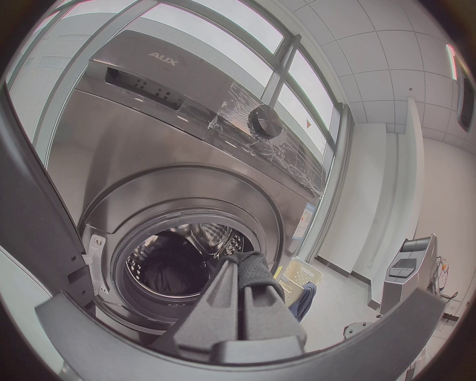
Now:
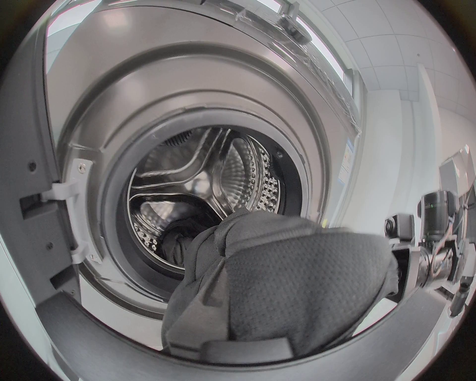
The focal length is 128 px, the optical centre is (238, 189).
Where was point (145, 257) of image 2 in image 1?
[135, 287]
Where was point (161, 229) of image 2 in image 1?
[144, 255]
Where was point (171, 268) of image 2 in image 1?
[153, 294]
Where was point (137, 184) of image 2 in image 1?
hidden
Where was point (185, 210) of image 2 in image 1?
[166, 240]
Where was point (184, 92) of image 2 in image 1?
[166, 201]
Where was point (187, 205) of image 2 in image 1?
[169, 237]
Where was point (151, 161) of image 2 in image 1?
hidden
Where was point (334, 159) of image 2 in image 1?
[288, 225]
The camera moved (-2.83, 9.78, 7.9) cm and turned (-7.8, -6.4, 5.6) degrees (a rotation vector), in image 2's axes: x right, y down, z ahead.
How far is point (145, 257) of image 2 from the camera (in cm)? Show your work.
Match in image 1: (135, 287)
Lens distortion: too large to triangulate
Depth ≈ 17.8 cm
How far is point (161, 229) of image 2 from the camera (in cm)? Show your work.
Match in image 1: (144, 255)
Lens distortion: too large to triangulate
Depth ≈ 41.8 cm
